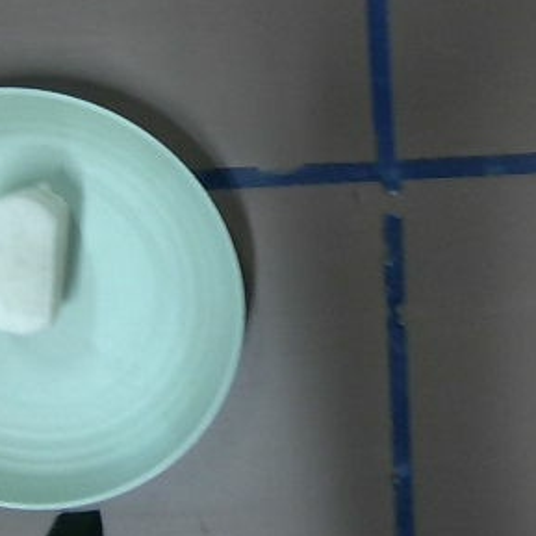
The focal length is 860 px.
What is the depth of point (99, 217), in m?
0.416
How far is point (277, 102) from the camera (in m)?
0.413
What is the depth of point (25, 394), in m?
0.432
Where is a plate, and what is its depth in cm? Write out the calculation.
Location: (76, 408)
Edges: (24, 89), (24, 507)
Apparent size = 507 − 89 = 418 px
Actual size ≈ 20.4 cm
Distance = focal length × actual size / apparent size = 860 × 20.4 / 418 = 42.0 cm
